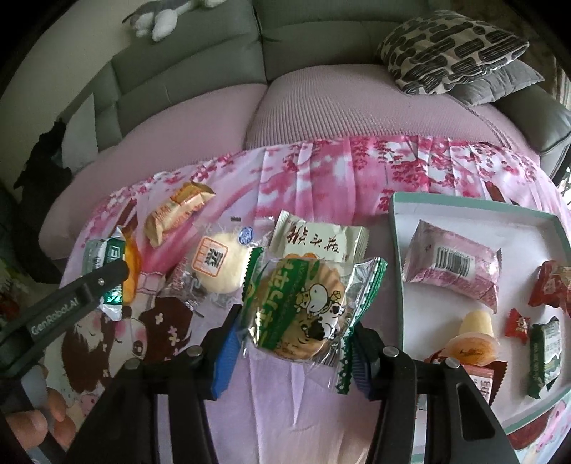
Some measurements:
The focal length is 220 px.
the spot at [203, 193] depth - 25.1 centimeters
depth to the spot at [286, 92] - 45.5 centimeters
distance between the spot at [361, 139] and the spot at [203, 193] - 23.7 centimeters
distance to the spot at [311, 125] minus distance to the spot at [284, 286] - 24.7 centimeters
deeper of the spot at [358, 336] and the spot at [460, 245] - the spot at [460, 245]
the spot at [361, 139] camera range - 28.5 centimeters
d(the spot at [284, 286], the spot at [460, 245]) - 14.8 centimeters
